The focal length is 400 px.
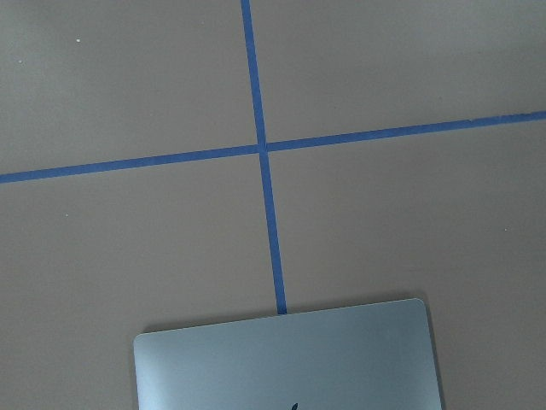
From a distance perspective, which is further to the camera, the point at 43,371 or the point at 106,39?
the point at 106,39

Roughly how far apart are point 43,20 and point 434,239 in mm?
509

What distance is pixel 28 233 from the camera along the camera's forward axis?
432 mm

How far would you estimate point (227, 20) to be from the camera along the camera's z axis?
0.458 m

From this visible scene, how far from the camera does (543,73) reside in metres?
0.449

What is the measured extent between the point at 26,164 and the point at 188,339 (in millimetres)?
264

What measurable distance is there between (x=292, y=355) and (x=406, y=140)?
26.3cm

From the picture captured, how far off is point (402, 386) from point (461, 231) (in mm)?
175

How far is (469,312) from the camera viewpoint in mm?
421

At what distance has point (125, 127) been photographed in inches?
17.51

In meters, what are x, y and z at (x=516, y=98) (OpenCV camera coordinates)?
(0.274, -0.122, 0.446)

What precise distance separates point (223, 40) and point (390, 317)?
0.356 m

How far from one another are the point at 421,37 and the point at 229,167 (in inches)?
10.48

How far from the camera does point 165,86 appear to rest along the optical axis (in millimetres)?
450

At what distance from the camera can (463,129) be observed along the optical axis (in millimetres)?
442

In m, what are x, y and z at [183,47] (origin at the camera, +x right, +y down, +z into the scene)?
(-0.103, -0.183, 0.454)

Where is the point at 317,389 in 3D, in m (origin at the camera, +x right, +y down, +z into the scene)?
(0.045, 0.186, 0.405)

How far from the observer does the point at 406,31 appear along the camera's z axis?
0.455 meters

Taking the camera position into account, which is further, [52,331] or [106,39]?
[106,39]

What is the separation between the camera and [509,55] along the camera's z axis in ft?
1.481

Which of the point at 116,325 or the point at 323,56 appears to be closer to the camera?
the point at 116,325
